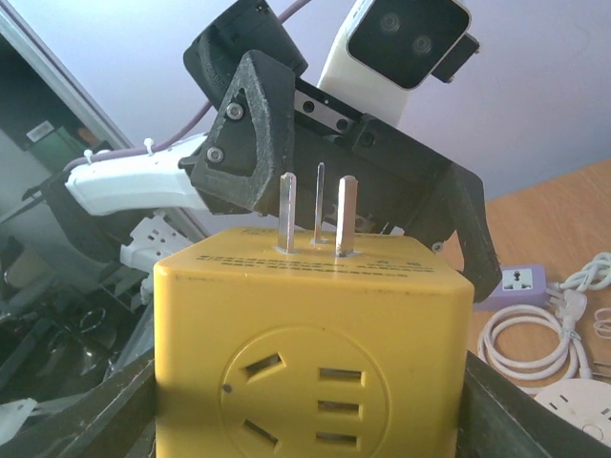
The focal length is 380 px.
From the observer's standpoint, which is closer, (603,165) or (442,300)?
(442,300)

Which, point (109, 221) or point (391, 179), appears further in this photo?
point (109, 221)

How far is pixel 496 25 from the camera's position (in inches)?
21.29

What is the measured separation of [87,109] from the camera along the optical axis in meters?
0.706

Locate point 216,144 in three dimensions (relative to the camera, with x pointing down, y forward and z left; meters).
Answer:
(-0.037, 0.168, 0.039)

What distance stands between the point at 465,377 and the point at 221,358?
4.5 centimetres

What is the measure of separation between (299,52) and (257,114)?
0.134 metres

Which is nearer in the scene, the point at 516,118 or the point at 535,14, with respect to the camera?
the point at 535,14

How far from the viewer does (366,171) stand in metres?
0.197

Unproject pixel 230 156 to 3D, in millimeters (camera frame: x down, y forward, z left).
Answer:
(-31, 169, 32)

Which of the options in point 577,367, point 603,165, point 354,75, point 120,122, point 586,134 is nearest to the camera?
point 354,75

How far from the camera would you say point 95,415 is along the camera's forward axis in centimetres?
5.8

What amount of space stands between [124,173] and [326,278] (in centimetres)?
34.9

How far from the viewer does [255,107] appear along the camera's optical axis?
0.142 meters

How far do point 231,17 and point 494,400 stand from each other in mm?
239

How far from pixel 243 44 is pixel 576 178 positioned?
1.922 ft

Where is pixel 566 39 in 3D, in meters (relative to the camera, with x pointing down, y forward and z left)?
(-0.272, 0.541, -0.385)

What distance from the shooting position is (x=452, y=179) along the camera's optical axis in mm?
183

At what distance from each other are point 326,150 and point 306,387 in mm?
143

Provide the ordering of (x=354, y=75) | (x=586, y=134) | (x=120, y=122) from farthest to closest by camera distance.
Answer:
(x=120, y=122)
(x=586, y=134)
(x=354, y=75)

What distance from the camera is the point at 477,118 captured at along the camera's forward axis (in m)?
0.624

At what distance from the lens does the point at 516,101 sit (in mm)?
600

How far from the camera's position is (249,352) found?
2.60 inches
